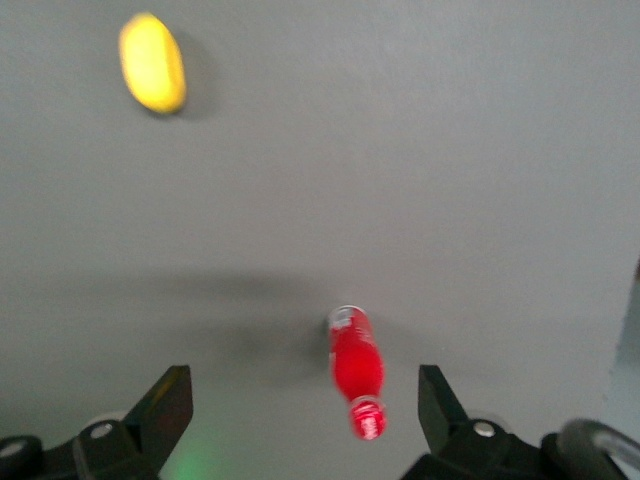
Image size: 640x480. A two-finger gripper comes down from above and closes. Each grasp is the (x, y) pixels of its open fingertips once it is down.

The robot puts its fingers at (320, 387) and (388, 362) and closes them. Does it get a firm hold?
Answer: No

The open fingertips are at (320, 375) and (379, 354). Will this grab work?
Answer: No

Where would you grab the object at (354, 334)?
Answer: [[323, 390], [405, 400]]

